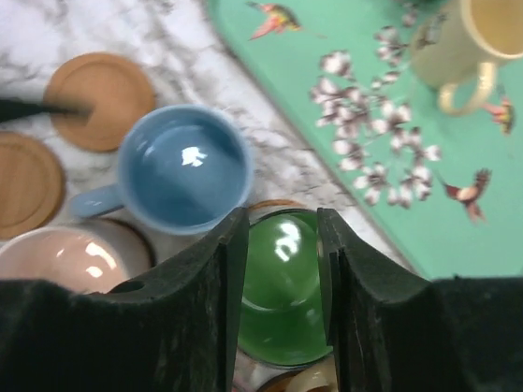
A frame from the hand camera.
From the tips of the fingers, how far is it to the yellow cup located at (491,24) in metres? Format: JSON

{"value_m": 0.332}

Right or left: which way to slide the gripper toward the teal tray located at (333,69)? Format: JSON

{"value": "right"}

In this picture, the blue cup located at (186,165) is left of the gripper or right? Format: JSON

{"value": "left"}

